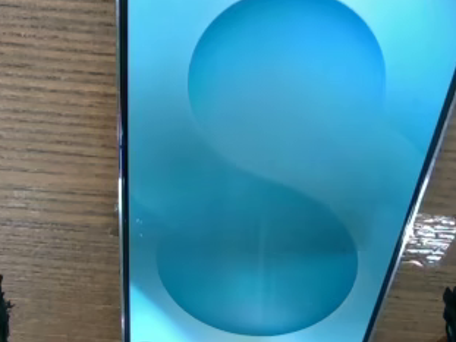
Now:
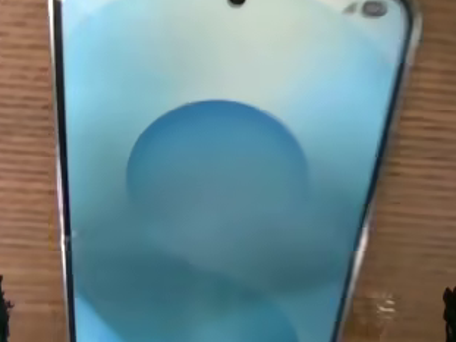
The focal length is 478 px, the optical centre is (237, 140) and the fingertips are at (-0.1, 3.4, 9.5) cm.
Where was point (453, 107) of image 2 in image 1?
out of view
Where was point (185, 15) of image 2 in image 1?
out of view
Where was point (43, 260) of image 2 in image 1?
[98, 169]
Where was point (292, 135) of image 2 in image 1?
[372, 33]
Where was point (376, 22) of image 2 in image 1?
out of view
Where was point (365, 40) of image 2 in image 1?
out of view
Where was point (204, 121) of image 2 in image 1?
[275, 15]
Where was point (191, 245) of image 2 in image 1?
[252, 155]
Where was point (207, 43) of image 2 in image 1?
out of view
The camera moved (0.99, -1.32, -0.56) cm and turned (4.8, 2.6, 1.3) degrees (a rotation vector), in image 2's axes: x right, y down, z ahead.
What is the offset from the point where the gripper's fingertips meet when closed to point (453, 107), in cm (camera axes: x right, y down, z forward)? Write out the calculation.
Match in image 1: out of view, so can't triangulate
Depth by eye ≈ 11.1 cm
Right of the camera = (x - centre x) × depth / focal length = (453 - 237) × 11.1 / 478 = 5.0 cm
Down from the camera = (y - centre y) × depth / focal length = (107 - 140) × 11.1 / 478 = -0.8 cm
Offset = (right, down, depth) - fingertips = (5.0, -0.8, 11.1) - (-0.1, 3.4, 9.5) = (5.1, -4.2, 1.6) cm
Would the fingertips close on that exact spot? no
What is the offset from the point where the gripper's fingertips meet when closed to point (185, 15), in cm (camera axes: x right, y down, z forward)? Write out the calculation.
Match in image 1: out of view, so can't triangulate
Depth by eye ≈ 9.4 cm
Right of the camera = (x - centre x) × depth / focal length = (185 - 237) × 9.4 / 478 = -1.0 cm
Down from the camera = (y - centre y) × depth / focal length = (15 - 140) × 9.4 / 478 = -2.5 cm
Offset = (right, down, depth) - fingertips = (-1.0, -2.5, 9.4) - (-0.1, 3.4, 9.5) = (-0.9, -5.9, -0.1) cm
Would the fingertips close on that exact spot? no
